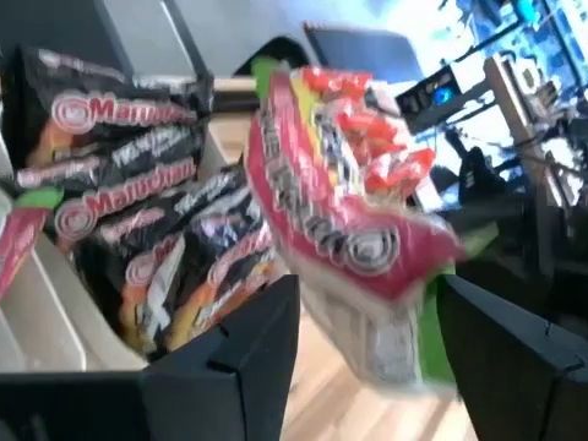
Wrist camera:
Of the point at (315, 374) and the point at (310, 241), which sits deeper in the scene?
the point at (315, 374)
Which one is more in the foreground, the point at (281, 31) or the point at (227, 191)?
the point at (227, 191)
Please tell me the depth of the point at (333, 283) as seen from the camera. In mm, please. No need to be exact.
115 mm
